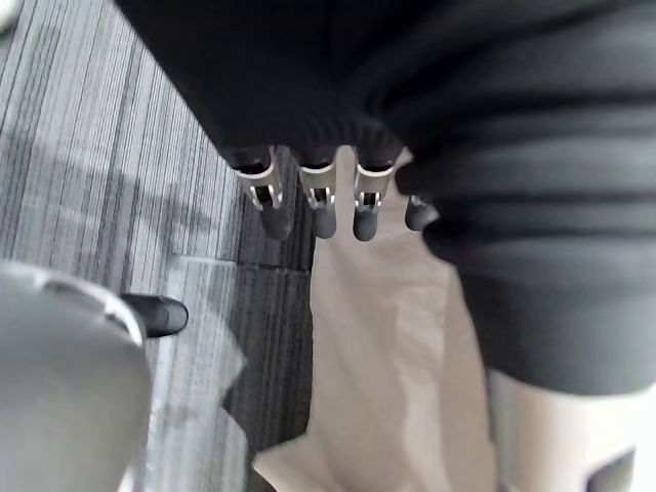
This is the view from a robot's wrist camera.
The spot at pixel (x=233, y=434) sits 55.1 centimetres from the camera.
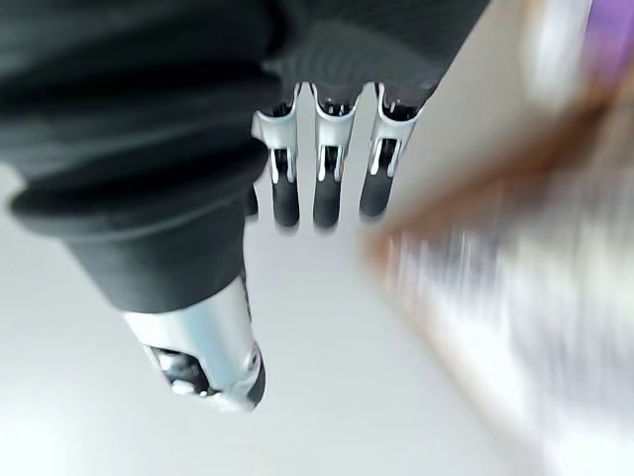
The spot at pixel (x=254, y=173) sits 6.1 centimetres from the camera.
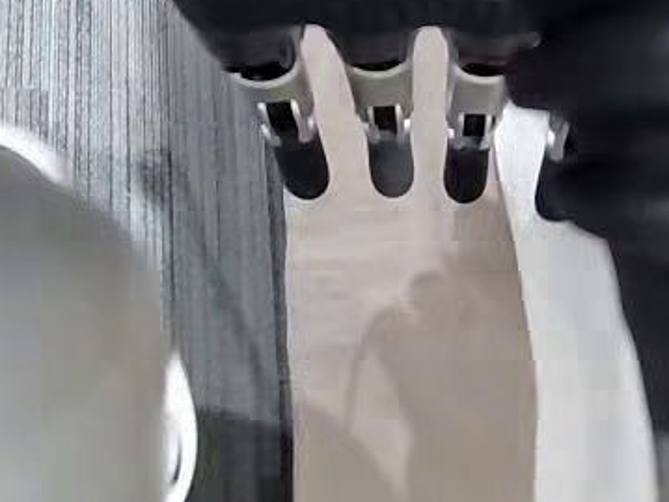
The spot at pixel (x=651, y=334) sits 6.7 centimetres from the camera.
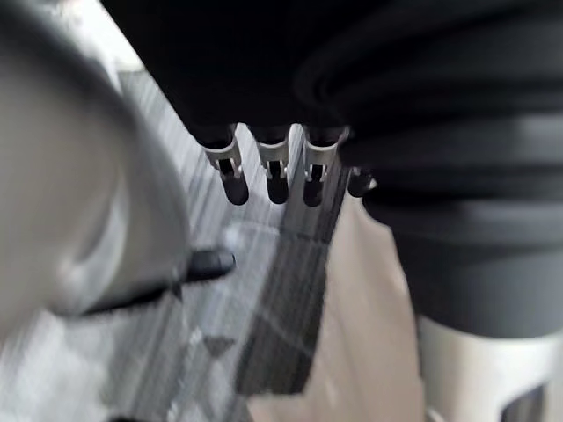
The spot at pixel (x=506, y=363) sits 6.5 centimetres from the camera.
